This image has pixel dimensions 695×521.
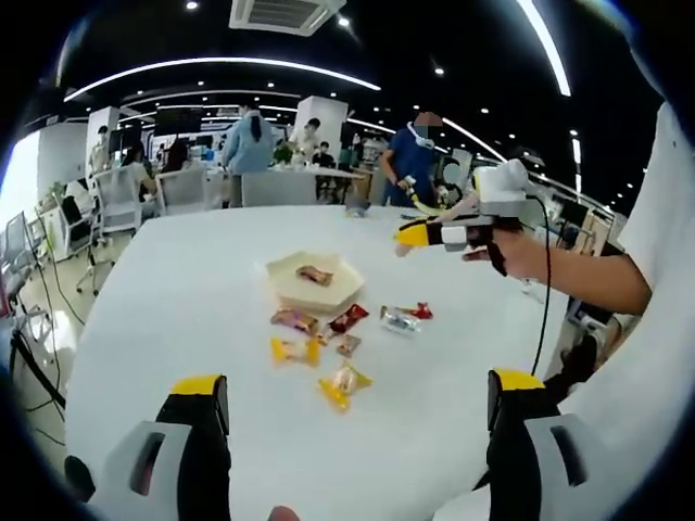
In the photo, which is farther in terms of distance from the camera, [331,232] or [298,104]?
[298,104]

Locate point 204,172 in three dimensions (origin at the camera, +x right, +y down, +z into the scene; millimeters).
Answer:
(-1116, -724, 1356)

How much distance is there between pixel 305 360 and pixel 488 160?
21.358ft

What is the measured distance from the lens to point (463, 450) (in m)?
0.206

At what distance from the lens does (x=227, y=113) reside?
4793mm

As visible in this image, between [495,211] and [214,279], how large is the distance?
0.545 meters

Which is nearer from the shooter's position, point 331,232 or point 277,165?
point 331,232

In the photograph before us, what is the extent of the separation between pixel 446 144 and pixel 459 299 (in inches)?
244.07

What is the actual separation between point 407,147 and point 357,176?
2.433 m

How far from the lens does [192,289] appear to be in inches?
16.11

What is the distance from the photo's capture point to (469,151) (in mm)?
5003

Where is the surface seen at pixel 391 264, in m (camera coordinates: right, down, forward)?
(0.113, -0.012, 0.677)

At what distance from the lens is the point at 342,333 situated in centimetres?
38.9

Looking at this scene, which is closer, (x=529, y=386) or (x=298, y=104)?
(x=529, y=386)

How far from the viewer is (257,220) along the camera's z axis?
0.837 metres

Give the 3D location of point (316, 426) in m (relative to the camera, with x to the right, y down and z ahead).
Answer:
(-0.045, 0.193, 0.232)

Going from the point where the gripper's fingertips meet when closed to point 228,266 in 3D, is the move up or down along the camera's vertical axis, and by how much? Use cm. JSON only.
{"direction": "up", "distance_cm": 5.5}

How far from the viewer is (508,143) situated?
4.265m

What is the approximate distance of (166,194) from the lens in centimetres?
126.9

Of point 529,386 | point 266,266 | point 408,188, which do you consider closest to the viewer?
point 529,386

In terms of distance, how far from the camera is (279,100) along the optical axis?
4920 mm

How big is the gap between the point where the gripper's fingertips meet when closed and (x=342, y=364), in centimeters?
22.8

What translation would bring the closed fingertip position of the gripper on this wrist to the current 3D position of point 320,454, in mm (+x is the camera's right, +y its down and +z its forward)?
(-34, 162, 74)

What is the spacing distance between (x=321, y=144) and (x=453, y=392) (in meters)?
5.315

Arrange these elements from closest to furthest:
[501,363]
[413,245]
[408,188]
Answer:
[413,245]
[501,363]
[408,188]

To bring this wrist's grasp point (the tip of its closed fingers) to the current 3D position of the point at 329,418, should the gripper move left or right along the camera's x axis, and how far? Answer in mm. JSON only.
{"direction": "left", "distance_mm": 27}

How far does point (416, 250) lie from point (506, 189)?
0.596m
